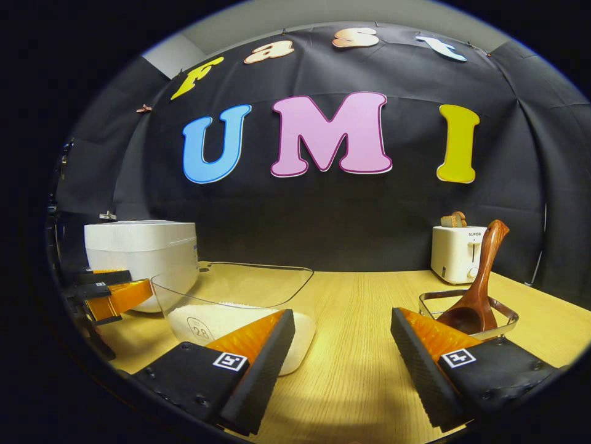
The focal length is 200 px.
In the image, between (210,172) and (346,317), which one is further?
(210,172)

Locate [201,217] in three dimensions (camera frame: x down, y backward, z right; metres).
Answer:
(-0.019, -0.691, -0.362)

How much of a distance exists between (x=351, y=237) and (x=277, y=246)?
244mm

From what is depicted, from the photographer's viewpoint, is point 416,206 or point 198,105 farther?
point 198,105

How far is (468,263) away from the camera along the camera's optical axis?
326 mm

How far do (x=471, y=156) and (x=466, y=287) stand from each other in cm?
45.2

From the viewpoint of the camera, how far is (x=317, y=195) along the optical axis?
57.3cm

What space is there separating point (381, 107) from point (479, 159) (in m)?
0.37

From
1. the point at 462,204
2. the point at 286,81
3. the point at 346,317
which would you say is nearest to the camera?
the point at 346,317

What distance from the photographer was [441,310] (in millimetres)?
251

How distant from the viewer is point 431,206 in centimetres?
48.3

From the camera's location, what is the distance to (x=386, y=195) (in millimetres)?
517

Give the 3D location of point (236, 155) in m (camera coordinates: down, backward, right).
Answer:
(-0.247, -0.604, -0.207)

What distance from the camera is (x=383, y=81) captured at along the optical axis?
17.16 inches

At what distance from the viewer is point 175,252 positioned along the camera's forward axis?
33.8cm

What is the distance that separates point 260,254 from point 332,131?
0.51m

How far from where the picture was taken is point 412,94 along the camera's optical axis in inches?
16.17

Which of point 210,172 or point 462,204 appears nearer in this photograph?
point 462,204

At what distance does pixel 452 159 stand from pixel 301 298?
2.015 feet

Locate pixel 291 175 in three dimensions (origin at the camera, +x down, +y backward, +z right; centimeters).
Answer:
(-15.8, -57.8, -1.6)

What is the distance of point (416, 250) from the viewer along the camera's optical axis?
0.52m

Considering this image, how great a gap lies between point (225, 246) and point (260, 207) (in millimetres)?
224

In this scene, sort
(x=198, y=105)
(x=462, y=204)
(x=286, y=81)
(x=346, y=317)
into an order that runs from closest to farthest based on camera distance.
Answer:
(x=346, y=317) < (x=462, y=204) < (x=286, y=81) < (x=198, y=105)
